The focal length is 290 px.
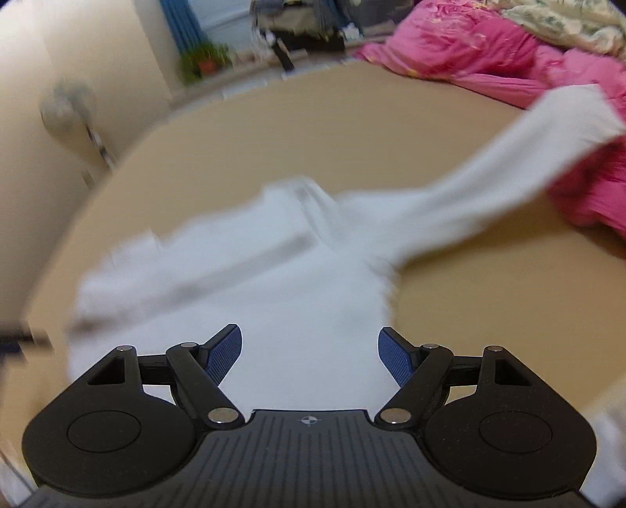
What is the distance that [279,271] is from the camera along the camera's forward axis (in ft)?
1.205

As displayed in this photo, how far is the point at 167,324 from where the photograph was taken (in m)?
0.348

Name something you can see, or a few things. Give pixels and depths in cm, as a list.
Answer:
- pink bedding [489, 51]: 64.5 cm

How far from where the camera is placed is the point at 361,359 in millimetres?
269

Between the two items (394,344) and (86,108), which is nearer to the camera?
(394,344)

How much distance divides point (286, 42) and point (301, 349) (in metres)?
2.194

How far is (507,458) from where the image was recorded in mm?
38

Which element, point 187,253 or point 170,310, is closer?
point 170,310

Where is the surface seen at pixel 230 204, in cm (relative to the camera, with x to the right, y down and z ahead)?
(-15.3, -11.0, 52.8)

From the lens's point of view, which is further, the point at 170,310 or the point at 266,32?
the point at 266,32

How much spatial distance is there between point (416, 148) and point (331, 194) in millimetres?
218

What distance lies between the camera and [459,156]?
1.589 feet

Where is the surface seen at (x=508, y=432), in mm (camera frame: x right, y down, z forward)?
(42, 36, 44)

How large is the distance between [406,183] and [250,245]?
268mm

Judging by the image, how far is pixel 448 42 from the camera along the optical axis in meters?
0.750

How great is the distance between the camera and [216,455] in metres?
0.044

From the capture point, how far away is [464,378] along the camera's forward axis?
80mm

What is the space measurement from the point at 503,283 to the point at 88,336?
58.9 cm
